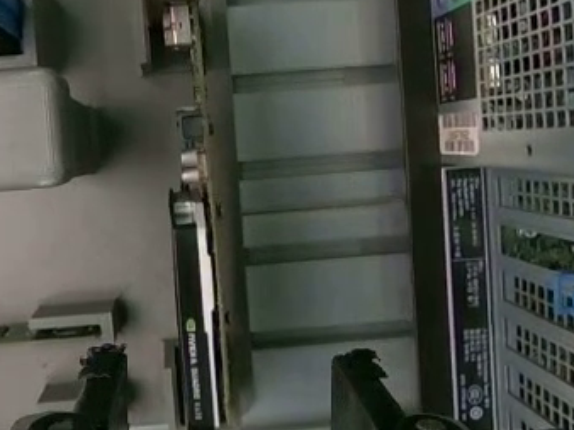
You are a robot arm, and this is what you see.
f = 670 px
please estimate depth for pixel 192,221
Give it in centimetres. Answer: About 22.6 cm.
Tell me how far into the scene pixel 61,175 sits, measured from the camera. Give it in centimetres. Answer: About 15.7 cm.
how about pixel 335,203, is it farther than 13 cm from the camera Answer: Yes.
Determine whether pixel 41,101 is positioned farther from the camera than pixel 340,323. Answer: No.
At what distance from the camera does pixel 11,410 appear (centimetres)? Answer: About 29.5 cm.
